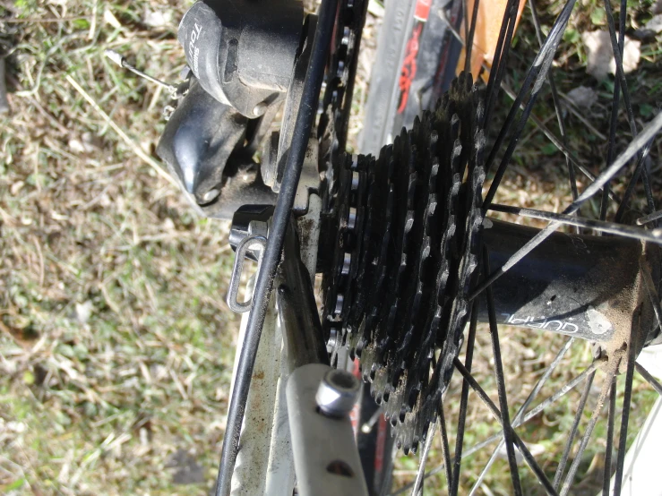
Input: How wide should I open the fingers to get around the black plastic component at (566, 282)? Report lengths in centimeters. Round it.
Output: 3 centimeters
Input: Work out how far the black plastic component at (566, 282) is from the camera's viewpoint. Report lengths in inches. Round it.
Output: 12 inches
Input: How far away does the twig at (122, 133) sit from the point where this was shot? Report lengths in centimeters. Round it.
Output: 49 centimeters
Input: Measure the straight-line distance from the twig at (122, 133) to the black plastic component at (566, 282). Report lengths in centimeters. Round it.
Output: 28 centimeters
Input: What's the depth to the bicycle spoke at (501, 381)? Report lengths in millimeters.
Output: 298 millimeters
